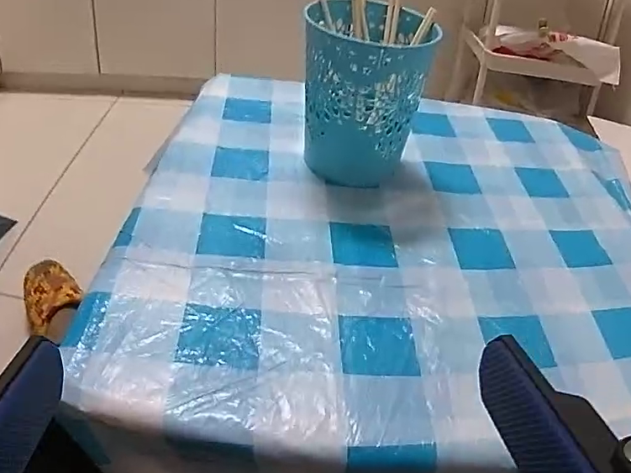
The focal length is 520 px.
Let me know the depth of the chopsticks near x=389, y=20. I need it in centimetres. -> 49.9
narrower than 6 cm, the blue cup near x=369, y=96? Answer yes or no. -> no
